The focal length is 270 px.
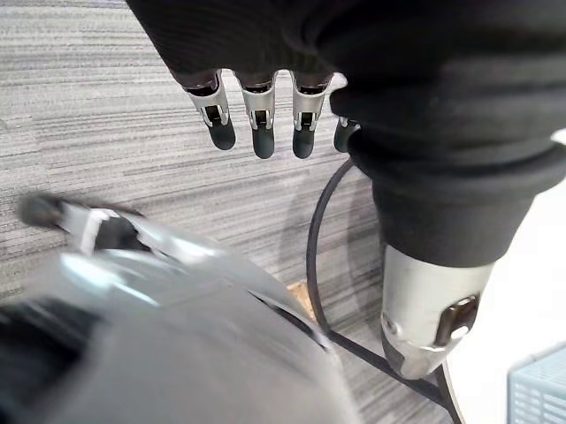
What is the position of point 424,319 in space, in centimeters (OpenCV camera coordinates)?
(3.8, 2.8, 7.6)

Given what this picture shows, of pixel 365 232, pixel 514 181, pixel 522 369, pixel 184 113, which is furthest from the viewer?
pixel 365 232

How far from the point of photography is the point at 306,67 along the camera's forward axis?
0.10 metres

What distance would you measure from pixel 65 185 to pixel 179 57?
1.711 feet

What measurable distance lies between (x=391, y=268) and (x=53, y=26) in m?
0.69

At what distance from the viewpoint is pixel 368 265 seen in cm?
76.3

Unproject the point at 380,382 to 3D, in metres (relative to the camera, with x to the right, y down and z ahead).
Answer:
(0.257, 0.463, 0.761)

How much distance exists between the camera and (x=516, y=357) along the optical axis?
15.67 inches

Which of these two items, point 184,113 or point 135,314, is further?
point 184,113

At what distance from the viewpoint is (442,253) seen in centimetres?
6.5

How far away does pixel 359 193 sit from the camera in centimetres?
76.2

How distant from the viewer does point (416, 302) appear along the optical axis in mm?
75

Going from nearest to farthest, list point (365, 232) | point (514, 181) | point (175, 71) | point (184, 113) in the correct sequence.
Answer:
point (514, 181) → point (175, 71) → point (184, 113) → point (365, 232)

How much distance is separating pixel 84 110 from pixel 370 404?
96.2cm

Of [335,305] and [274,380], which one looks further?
[335,305]

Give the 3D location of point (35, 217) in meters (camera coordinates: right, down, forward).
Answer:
(-0.435, -0.003, 0.453)

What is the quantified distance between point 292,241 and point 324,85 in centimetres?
52.9

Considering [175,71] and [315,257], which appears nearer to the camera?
[175,71]

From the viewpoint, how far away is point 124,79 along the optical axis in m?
0.51

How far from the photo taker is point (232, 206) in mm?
597

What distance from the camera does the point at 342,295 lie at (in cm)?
71.8

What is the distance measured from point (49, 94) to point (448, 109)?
2.104 feet

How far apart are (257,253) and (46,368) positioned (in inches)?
19.26
